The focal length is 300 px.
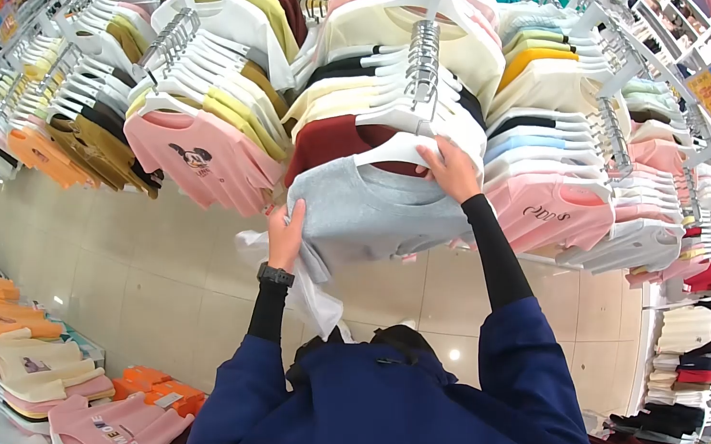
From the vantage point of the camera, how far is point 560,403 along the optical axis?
0.784 ft

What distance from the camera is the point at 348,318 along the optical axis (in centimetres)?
148.1

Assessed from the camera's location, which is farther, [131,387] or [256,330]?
[131,387]

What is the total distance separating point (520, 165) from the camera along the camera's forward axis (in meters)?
0.604

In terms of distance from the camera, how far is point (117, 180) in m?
1.075

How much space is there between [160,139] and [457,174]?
0.740m

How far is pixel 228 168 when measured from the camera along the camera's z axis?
0.730 metres

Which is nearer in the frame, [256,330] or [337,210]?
[256,330]

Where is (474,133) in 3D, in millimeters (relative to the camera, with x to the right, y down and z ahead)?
(269, -205, 611)

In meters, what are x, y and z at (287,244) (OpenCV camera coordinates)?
(-0.112, 0.036, 0.474)

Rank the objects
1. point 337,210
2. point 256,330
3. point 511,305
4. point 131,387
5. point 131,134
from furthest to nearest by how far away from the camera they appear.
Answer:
point 131,387
point 131,134
point 337,210
point 256,330
point 511,305

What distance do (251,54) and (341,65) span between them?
9.67 inches

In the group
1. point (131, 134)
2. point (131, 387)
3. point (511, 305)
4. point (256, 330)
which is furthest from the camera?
point (131, 387)

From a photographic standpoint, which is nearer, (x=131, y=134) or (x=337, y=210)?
(x=337, y=210)

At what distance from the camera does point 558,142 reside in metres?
0.567

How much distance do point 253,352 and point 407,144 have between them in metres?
0.417

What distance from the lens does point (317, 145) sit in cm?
58.6

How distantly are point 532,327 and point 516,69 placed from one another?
0.592 meters

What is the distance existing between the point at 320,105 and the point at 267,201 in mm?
491

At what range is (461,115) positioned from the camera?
23.76 inches

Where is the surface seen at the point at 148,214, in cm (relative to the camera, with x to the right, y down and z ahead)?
(-128.9, -6.8, 149.8)

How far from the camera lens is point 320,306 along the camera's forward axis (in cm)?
58.9

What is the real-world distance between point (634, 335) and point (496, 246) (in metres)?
2.976
